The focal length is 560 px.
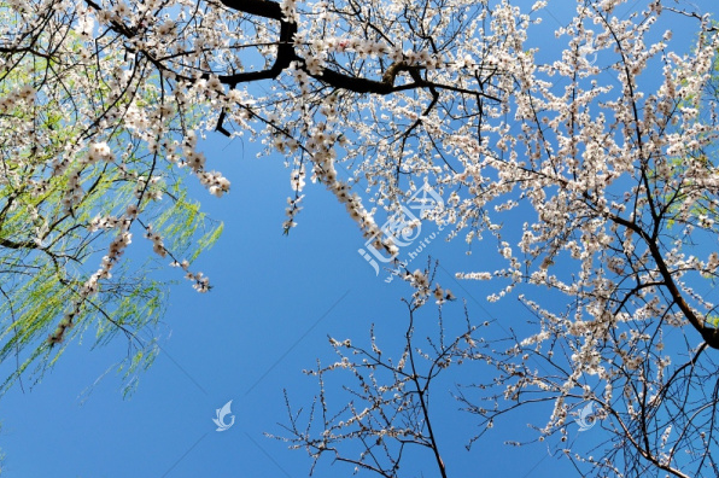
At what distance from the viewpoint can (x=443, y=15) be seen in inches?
238

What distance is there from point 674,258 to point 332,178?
294cm

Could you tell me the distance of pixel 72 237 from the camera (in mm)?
5314

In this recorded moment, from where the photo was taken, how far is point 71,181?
192 cm

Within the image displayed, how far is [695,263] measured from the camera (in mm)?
3170

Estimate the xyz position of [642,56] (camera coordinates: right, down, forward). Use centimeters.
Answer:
(176, -113, 331)

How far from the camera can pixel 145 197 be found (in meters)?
2.20

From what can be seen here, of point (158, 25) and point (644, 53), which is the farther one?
point (644, 53)

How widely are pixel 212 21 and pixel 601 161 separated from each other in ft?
9.48

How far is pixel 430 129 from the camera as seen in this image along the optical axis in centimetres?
439

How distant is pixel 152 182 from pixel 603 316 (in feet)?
8.75

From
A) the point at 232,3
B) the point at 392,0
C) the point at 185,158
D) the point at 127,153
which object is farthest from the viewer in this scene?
the point at 392,0

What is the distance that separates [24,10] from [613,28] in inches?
122

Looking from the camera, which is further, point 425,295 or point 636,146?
point 636,146

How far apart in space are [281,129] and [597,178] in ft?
7.34

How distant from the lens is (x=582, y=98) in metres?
3.59

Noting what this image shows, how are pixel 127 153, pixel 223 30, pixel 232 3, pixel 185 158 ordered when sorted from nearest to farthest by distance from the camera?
1. pixel 185 158
2. pixel 127 153
3. pixel 232 3
4. pixel 223 30

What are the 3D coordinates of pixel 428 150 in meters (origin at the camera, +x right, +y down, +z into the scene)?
(0.74, -0.94, 5.83)

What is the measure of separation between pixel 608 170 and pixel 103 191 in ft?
17.0

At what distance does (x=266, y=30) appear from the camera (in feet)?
13.8

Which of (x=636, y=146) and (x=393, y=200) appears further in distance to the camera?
(x=393, y=200)

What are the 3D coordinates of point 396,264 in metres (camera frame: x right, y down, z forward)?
(0.14, 0.10, 2.10)

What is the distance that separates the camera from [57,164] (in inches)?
83.2
